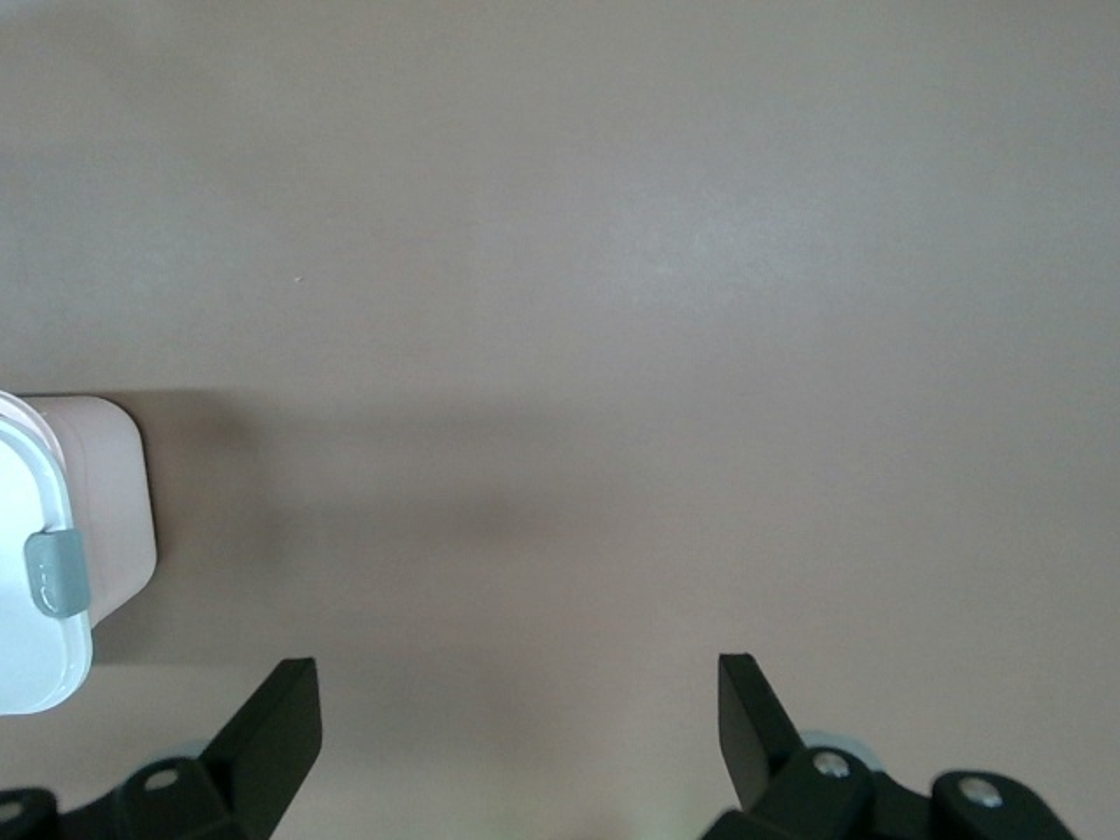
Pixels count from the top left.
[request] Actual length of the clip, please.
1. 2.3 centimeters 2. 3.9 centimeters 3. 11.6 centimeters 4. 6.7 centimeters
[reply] 4
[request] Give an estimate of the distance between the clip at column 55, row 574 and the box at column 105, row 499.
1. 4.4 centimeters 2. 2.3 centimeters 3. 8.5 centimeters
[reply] 3
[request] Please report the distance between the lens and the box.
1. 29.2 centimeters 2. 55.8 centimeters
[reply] 2
